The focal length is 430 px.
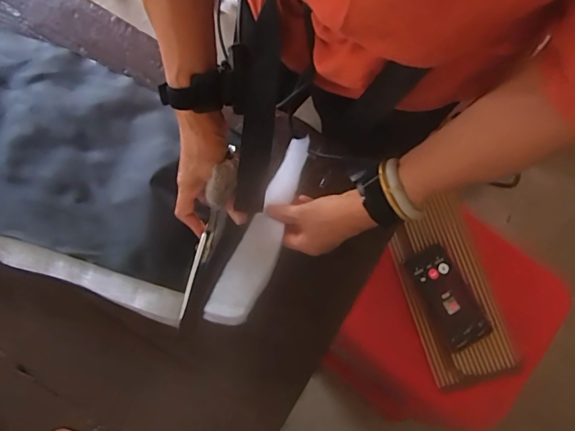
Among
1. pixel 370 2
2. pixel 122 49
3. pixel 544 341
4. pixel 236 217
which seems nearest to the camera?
pixel 370 2

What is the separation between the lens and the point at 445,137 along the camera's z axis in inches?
15.22

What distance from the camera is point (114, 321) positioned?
1.708 feet

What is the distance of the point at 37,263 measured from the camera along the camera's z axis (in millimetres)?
494

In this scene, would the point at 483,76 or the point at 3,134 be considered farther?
the point at 3,134

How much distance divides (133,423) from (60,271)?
0.196 meters

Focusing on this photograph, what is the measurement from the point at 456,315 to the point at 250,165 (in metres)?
0.440

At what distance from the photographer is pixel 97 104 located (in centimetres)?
55.3

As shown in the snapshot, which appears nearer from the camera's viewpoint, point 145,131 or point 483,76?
point 483,76

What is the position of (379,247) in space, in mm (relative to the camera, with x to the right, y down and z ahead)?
(116, 41, 549)

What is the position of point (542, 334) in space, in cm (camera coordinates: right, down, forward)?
(40.4, 18.9, 69.5)

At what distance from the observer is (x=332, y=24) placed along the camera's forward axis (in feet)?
0.927

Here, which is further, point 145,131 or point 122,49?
point 122,49

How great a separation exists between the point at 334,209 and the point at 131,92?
0.316m

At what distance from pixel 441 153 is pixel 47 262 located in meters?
0.446

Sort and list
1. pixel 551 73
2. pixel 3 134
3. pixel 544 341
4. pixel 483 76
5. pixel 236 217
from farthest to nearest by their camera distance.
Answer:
pixel 544 341 > pixel 3 134 > pixel 236 217 > pixel 483 76 > pixel 551 73

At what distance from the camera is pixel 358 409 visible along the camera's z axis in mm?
1303

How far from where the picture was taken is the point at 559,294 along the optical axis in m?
0.710

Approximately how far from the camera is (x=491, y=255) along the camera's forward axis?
72.2 centimetres

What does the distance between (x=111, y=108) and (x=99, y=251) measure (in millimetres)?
192

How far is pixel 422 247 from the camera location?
717 mm

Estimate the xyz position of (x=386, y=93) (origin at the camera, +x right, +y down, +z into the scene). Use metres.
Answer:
(0.088, -0.108, 0.384)

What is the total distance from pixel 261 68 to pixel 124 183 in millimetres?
232
